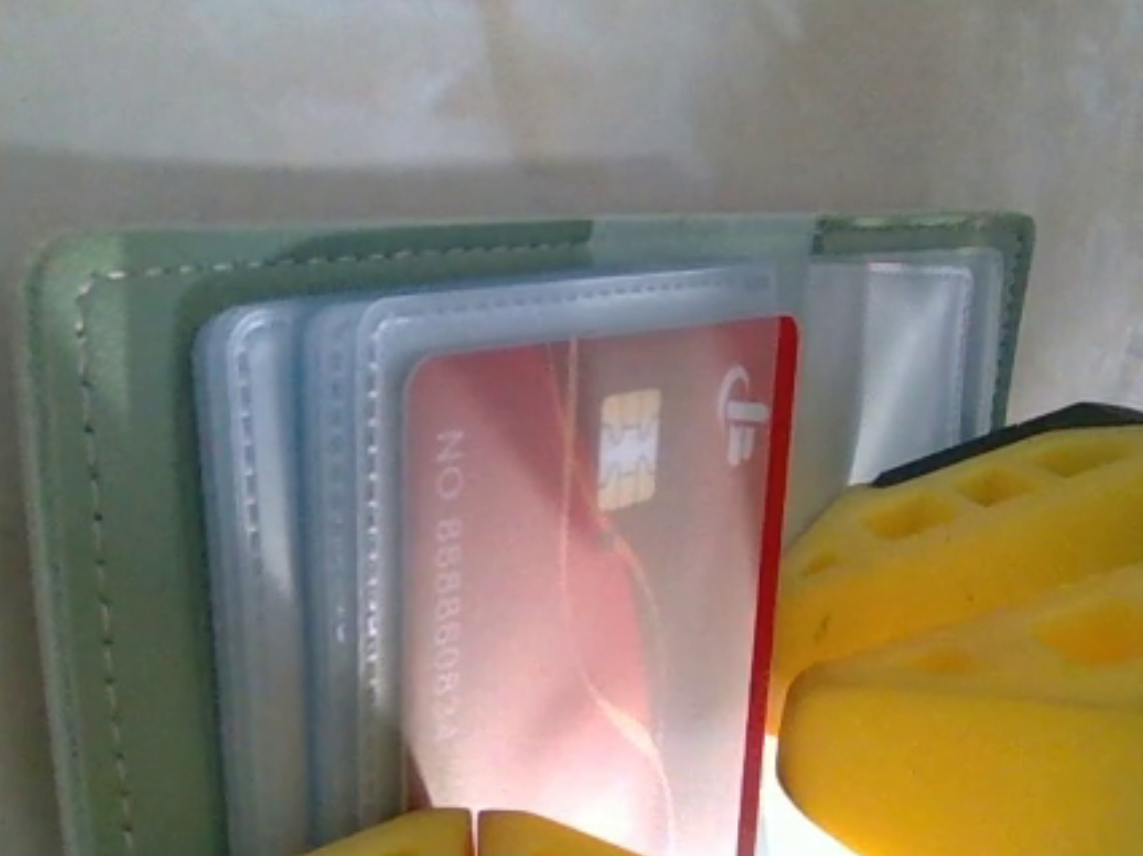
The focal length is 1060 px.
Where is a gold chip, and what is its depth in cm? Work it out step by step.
Location: (634, 449)
Edges: (630, 393), (630, 505)
Span in pixels = 505 − 393 = 112 px
Actual span ≈ 1.1 cm
Depth = focal length × actual span ÷ span in pixels = 1060 × 1.1 ÷ 112 = 10.4 cm
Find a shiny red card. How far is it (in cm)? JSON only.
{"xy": [588, 631], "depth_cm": 9.9}
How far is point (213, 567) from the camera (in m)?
0.08
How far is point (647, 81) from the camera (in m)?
0.12
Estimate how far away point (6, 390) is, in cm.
7.3
